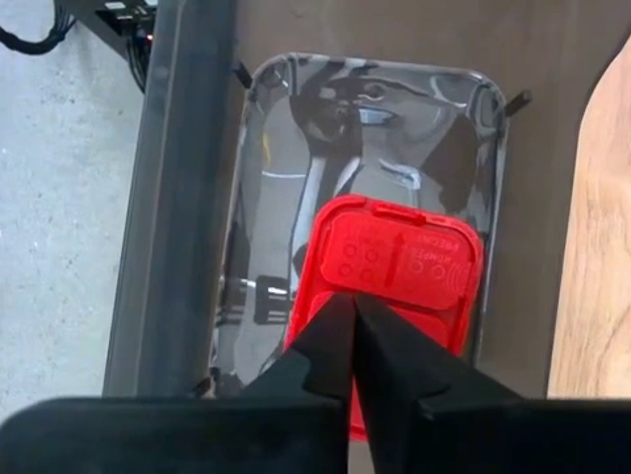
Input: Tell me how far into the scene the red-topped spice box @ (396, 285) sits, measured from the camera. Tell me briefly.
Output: The range from the camera to the red-topped spice box @ (396, 285) is 116 millimeters.
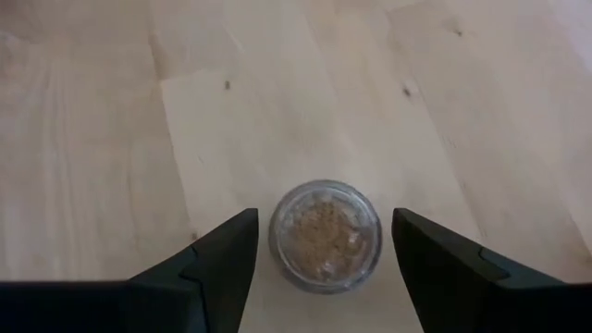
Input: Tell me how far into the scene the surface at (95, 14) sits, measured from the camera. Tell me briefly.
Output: The range from the camera to the surface at (95, 14) is 180 millimeters.
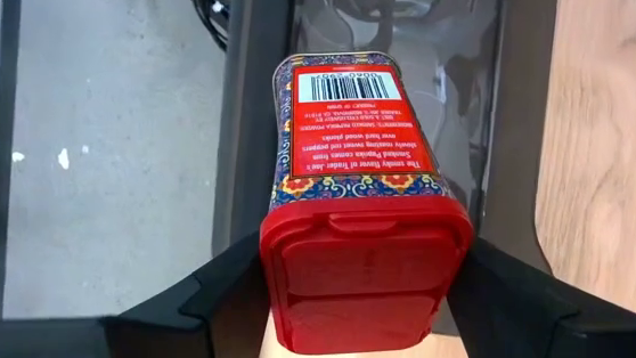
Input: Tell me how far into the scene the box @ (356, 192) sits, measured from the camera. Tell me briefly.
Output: The range from the camera to the box @ (356, 192) is 80 millimeters.
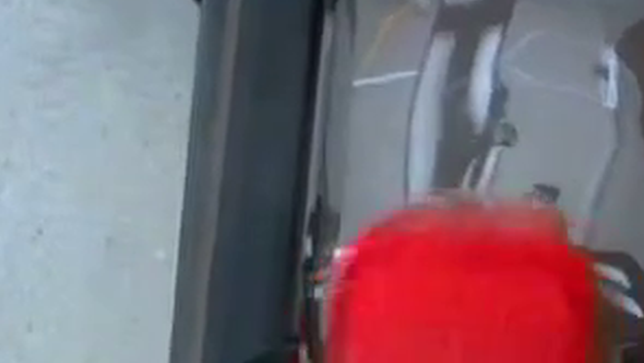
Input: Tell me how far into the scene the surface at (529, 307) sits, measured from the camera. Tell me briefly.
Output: The range from the camera to the surface at (529, 307) is 135 millimeters.
